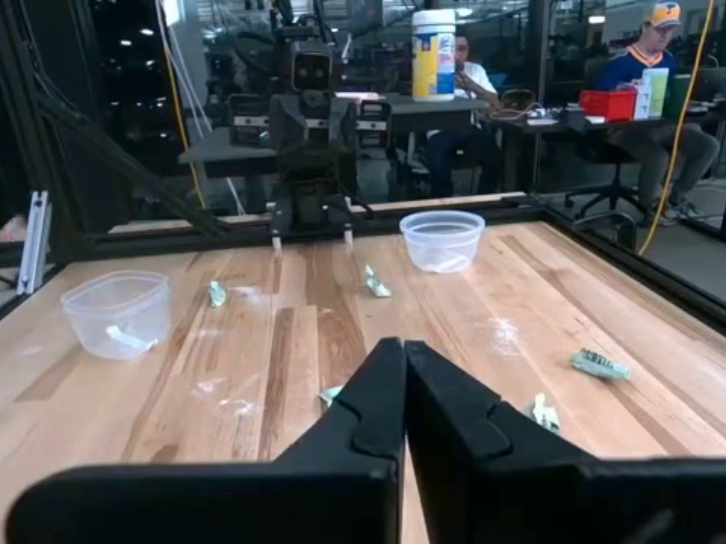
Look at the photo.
- Which object, point column 214, row 428 or point column 567, row 76, has more distance to the camera? Return JSON.
- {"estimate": "point column 567, row 76"}
- Looking at this photo, what's the depth of point column 9, row 488? (in centimetres) Return JSON.
- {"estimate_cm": 32.0}
- Distance, point column 273, row 369 to point column 118, row 159? (in centimetres) Return JSON.
- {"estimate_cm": 45.8}
- What distance separates point column 273, row 369 from the camera? (in centimetres) Return JSON.
- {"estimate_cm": 43.4}
- How much distance separates the camera from point column 620, row 123? (in centimetres) Return JSON.
- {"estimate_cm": 230.8}
- How much distance separates the camera from point column 145, row 71? (in centimetres) Return JSON.
- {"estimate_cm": 317.6}
- Taking depth into account, what's the distance between point column 145, row 71 and point column 620, row 123? (in centimetres) Return JSON.
- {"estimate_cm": 284.5}
- What is the distance between point column 9, row 488 and point column 214, row 428, measured point to point? (in centimetres) Return JSON.
- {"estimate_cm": 13.3}
